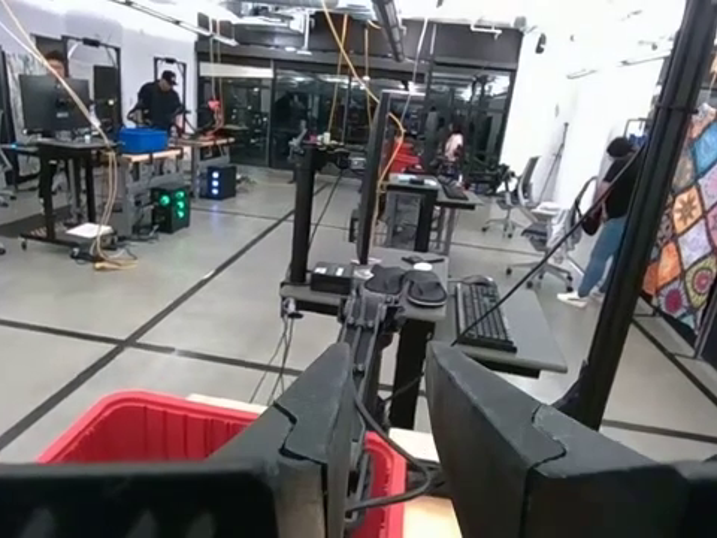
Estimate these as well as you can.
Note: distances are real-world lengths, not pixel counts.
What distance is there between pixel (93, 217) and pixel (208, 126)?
~7.2 ft.
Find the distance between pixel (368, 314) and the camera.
~2.1 ft.
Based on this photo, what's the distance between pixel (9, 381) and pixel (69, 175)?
~9.3 ft.
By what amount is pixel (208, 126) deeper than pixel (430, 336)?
~16.2 ft.
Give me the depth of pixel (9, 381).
~7.9 ft.
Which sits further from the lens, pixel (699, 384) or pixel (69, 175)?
Pixel (69, 175).
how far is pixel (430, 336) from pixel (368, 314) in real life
~2.4 ft.
